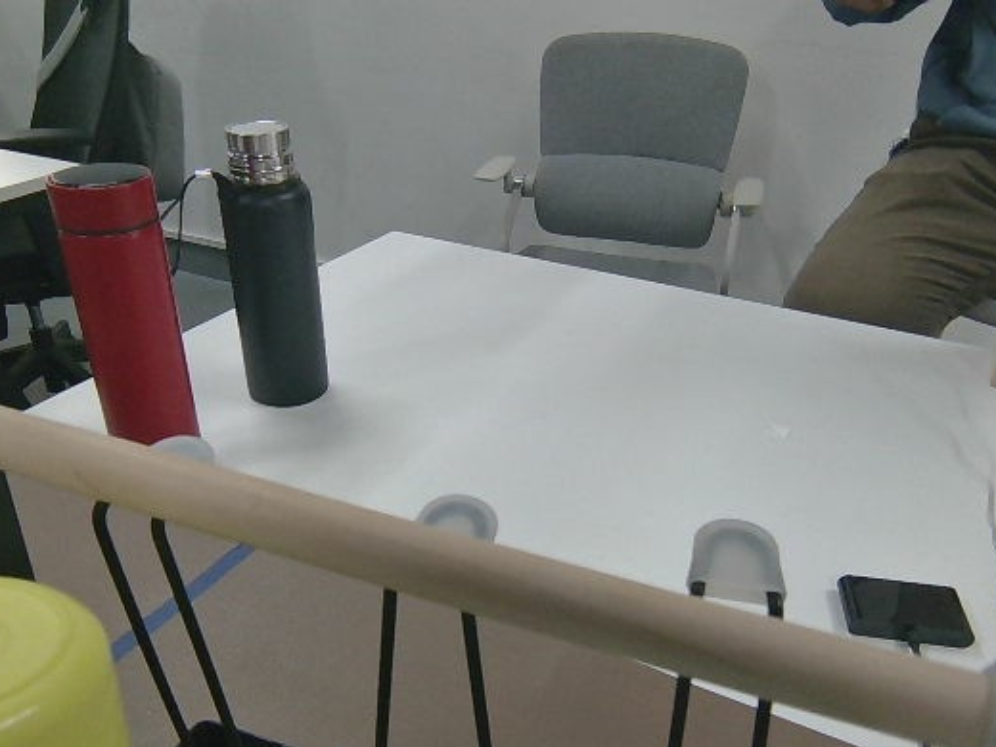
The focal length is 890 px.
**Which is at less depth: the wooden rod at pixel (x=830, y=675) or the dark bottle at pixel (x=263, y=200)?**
The wooden rod is the nearer one.

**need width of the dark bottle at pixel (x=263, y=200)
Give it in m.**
Probably around 0.067 m.

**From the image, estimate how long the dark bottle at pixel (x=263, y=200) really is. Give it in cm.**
It measures roughly 23.1 cm.

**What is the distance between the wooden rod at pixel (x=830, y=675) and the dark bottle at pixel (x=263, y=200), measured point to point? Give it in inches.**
~24.9 in

